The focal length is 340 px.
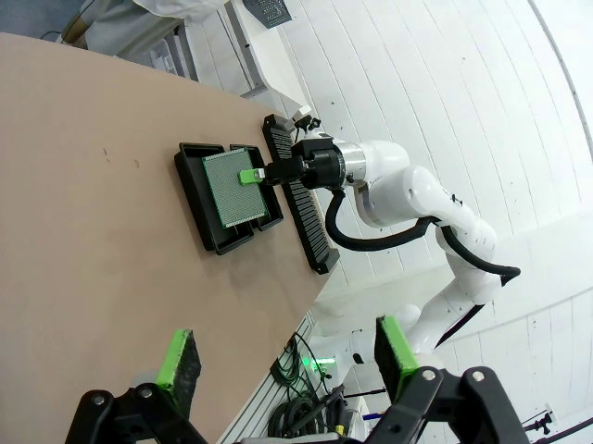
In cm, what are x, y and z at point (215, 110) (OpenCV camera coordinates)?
(-17.5, -25.4, 69.0)

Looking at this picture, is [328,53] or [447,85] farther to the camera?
[328,53]

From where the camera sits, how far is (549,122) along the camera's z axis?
63.41 inches

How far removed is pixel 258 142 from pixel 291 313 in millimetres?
442

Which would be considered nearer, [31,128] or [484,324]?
[31,128]

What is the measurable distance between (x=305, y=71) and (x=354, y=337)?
167.2 centimetres

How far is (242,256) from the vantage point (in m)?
0.623

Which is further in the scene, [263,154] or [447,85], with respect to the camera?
[447,85]

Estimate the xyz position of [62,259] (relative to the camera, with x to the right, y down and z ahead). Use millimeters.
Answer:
(-238, 34, 285)

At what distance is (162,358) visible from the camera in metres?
0.370

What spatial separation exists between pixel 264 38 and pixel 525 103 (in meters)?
1.608

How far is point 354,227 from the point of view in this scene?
2.108 metres

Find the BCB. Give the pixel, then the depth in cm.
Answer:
(233, 188), 54.0 cm

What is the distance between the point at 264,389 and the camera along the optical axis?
0.801 meters

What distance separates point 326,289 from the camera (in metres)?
2.250

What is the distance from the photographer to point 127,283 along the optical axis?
359 mm

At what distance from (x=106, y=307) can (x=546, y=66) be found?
2472 mm

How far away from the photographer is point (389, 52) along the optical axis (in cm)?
183.4
